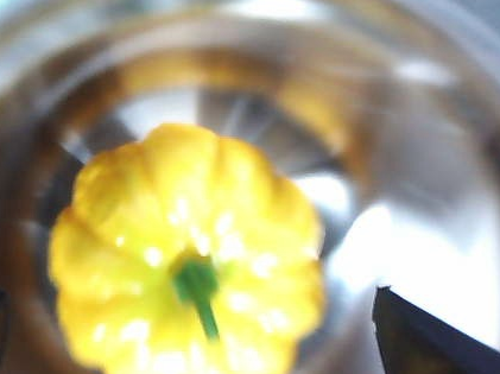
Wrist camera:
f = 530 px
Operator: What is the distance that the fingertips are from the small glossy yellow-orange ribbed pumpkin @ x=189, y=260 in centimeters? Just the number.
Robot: 1.6
